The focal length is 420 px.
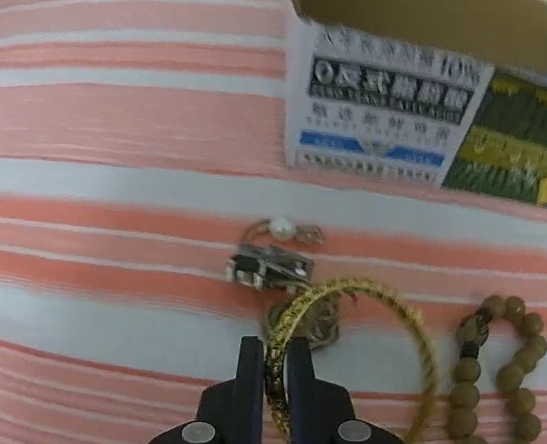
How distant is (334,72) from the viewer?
17.1cm

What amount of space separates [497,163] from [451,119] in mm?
40

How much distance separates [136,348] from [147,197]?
0.250 ft

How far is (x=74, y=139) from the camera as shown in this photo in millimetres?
212

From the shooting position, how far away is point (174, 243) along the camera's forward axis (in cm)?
17.1

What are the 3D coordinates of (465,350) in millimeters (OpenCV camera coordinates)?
(75, 49, 143)

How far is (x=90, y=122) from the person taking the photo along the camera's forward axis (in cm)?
22.4

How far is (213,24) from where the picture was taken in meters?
0.34

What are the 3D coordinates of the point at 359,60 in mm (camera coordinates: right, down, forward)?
(36, -69, 165)

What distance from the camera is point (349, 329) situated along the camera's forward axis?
0.15 m

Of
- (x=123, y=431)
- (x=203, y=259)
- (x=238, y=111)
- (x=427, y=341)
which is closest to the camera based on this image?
(x=123, y=431)

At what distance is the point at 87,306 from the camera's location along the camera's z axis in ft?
0.48

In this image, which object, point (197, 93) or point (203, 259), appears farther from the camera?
point (197, 93)

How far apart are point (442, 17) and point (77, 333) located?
357mm

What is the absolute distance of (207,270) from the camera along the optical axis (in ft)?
0.54

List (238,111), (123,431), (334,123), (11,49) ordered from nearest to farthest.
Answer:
(123,431) < (334,123) < (238,111) < (11,49)

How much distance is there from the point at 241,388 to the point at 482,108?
163mm

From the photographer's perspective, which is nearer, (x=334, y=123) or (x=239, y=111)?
(x=334, y=123)

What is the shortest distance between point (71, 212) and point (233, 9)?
29.1 centimetres

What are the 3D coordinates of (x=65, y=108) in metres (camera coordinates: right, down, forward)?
(-0.131, -0.073, 0.234)

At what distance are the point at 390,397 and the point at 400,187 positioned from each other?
0.370 ft

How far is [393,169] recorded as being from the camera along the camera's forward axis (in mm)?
207

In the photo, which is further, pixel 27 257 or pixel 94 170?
pixel 94 170
